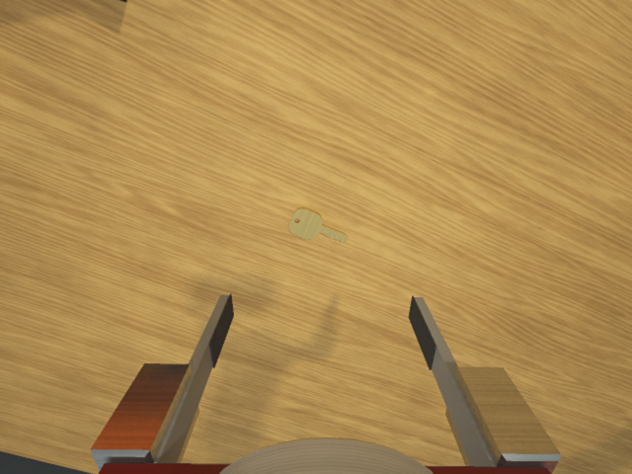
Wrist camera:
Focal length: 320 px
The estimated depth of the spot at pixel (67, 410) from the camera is 37 cm.
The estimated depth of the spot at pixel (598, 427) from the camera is 36 cm.
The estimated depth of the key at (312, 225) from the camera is 25 cm.
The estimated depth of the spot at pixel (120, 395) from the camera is 35 cm.
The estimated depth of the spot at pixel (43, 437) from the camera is 39 cm.
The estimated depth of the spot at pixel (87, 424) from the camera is 38 cm.
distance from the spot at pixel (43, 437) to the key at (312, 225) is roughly 44 cm
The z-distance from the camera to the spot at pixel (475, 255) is 26 cm.
